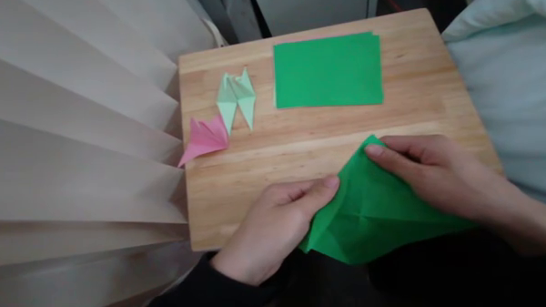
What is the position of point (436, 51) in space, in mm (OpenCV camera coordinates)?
(229, -191, 391)

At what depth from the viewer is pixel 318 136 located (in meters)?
0.387

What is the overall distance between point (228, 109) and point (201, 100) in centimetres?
5.2

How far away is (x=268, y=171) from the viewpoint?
1.278ft

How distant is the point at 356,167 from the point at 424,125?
17.6 centimetres

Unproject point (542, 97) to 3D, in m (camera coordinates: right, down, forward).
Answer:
(0.304, -0.085, 0.300)

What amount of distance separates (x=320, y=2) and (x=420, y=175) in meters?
0.632

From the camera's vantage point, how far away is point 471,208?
18.1 centimetres

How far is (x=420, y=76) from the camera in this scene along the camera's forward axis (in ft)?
1.263

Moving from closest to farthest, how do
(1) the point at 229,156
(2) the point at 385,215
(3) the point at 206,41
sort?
(2) the point at 385,215 → (1) the point at 229,156 → (3) the point at 206,41

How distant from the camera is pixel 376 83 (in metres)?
0.394

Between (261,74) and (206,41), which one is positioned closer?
(261,74)

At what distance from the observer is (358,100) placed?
392mm

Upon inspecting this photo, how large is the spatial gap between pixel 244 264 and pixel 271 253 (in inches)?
0.81

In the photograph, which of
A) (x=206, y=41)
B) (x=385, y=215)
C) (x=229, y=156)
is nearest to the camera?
(x=385, y=215)

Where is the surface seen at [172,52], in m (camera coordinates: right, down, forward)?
(-0.164, -0.221, 0.504)

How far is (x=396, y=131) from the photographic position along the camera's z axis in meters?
0.364

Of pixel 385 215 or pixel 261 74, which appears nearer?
pixel 385 215

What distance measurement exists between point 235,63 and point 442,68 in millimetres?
304

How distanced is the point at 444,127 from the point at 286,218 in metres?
0.274

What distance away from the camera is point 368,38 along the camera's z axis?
0.424 meters

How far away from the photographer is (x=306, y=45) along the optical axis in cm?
44.1
